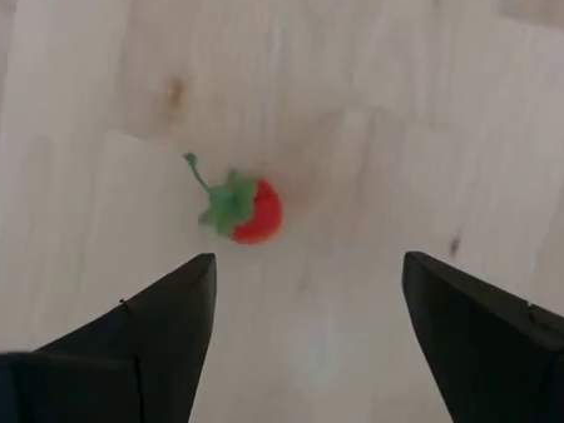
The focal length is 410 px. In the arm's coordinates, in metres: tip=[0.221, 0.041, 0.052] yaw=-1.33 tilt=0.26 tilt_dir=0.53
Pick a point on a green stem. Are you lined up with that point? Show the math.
Green stem: at (242, 207)
Going straight down, the gripper lands at: (306, 227)
Error right in the picture ≈ -0.026 m
Error up in the picture ≈ 0.010 m
Picture right, in the arm's axes = (cos(yaw), sin(yaw)) = (cos(-1.33), sin(-1.33)) = (0.238, -0.971)
Picture up, in the arm's axes = (-sin(yaw), cos(yaw)) = (0.971, 0.238)
Move = error right · picture right + error up · picture up = -0.026 · (0.238, -0.971) + 0.010 · (0.971, 0.238) = (0.004, 0.028) m
Target = tip + move = (0.221, 0.041) + (0.004, 0.028) = (0.225, 0.069) m
Distance to move = √(0.004² + 0.028²) = 0.028 m
Lined up (within 0.02 m)? 0.028 ≥ 0.02, so no
